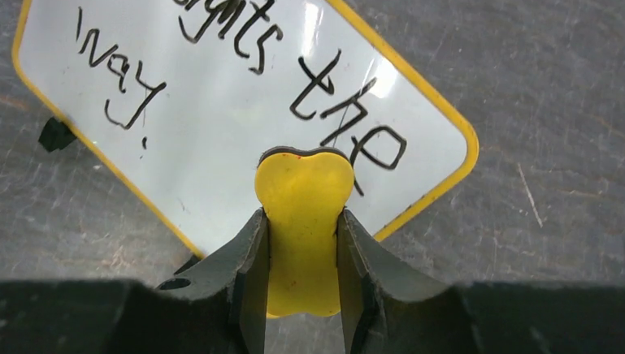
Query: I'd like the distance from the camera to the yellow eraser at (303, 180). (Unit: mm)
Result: 127 millimetres
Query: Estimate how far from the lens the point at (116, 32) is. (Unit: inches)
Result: 9.2 inches
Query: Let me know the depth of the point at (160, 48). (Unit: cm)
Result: 22.6 centimetres
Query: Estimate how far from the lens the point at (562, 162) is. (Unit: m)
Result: 0.383 metres
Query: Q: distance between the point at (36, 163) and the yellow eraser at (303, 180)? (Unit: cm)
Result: 28.1 centimetres
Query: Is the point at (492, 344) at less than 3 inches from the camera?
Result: yes
